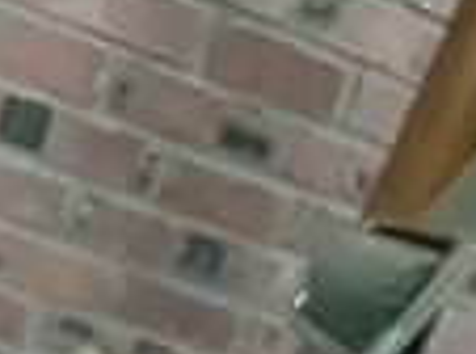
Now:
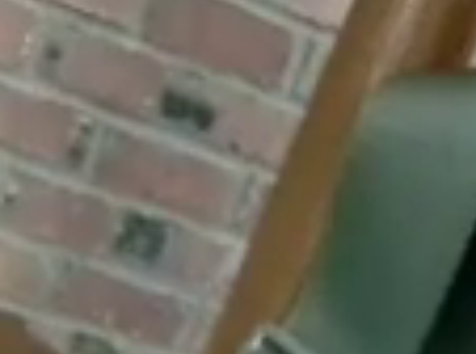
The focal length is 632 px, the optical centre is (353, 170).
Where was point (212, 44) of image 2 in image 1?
[269, 81]
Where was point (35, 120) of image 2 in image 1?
[106, 149]
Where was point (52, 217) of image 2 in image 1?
[122, 236]
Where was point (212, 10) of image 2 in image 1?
[269, 50]
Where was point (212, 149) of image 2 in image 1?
[268, 176]
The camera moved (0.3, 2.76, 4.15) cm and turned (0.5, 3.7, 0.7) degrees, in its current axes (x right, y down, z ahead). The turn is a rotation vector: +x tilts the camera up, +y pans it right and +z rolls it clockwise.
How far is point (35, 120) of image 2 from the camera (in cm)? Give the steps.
Match in image 1: (106, 149)
Lens distortion: too large to triangulate
Depth by eye: about 44.2 cm
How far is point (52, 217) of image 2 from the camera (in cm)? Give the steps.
Match in image 1: (122, 236)
Lens distortion: too large to triangulate
Depth by eye: about 46.5 cm
